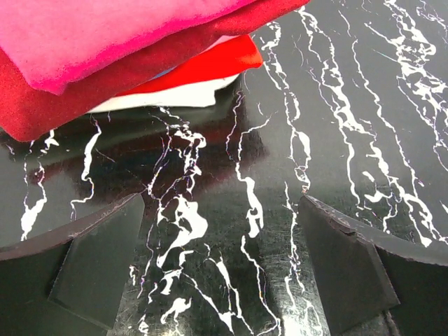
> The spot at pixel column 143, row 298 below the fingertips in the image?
yes
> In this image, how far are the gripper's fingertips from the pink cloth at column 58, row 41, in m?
0.114 m
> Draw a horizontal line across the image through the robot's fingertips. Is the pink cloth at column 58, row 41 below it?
no
